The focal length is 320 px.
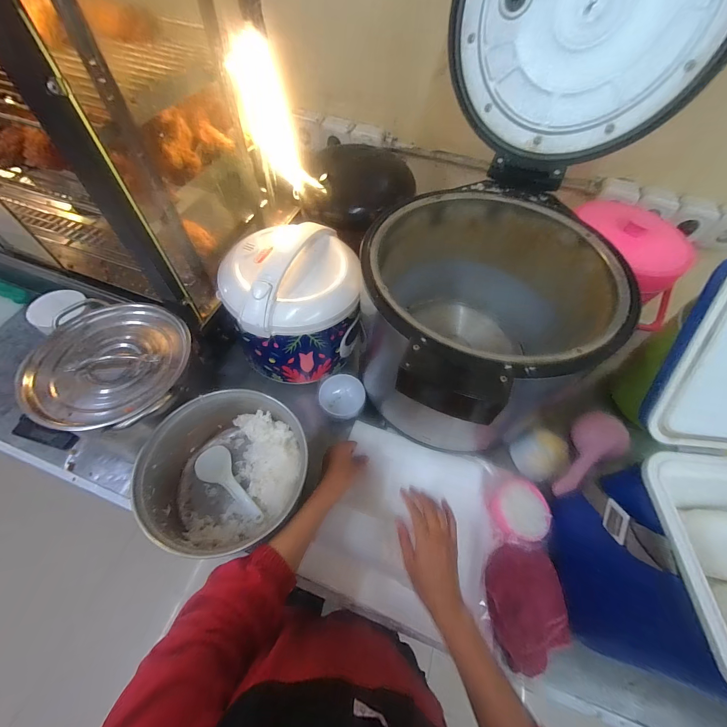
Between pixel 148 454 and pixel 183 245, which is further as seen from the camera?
pixel 183 245

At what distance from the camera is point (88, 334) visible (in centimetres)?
51.4

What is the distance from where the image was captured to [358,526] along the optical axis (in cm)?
49.7

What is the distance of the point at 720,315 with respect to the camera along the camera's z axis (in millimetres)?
310

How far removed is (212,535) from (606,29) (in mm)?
933

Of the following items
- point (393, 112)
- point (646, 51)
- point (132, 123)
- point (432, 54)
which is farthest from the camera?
point (393, 112)

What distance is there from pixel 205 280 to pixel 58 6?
0.344m

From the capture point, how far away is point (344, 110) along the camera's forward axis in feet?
2.616

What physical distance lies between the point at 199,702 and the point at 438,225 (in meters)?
0.667

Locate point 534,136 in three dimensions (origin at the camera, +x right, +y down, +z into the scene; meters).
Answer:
(0.280, -0.370, 0.520)

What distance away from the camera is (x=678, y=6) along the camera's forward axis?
41.0cm

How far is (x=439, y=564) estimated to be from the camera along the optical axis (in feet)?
1.383

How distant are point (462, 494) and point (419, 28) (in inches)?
35.75

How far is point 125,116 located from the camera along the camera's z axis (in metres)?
0.380

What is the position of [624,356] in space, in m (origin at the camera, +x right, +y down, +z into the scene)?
(0.570, -0.016, 0.694)

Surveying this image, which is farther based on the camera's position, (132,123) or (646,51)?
(646,51)

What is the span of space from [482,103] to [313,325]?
0.460m

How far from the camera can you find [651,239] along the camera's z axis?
573mm

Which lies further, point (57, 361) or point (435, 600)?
point (57, 361)

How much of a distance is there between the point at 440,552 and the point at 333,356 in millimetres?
371

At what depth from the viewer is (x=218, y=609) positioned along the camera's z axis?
33.6cm

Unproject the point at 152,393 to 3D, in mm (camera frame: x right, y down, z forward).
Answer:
(-310, 44, 469)

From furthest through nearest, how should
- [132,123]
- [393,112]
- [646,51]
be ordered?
[393,112] → [646,51] → [132,123]
